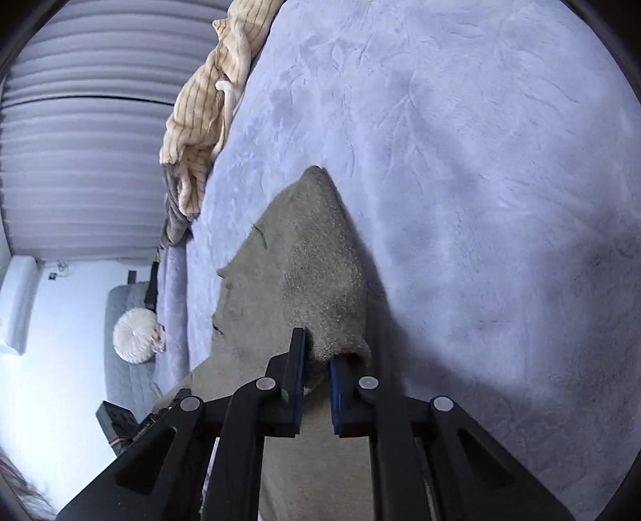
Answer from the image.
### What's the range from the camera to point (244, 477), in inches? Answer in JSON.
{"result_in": 1.6}

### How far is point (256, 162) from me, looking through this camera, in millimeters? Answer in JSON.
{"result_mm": 261}

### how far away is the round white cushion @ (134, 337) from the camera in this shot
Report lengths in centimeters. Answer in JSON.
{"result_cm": 119.0}

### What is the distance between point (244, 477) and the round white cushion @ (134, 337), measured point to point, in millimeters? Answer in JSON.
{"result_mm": 1614}

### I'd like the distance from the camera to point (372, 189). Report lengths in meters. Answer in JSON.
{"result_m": 0.136}

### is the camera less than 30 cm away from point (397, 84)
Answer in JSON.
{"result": true}

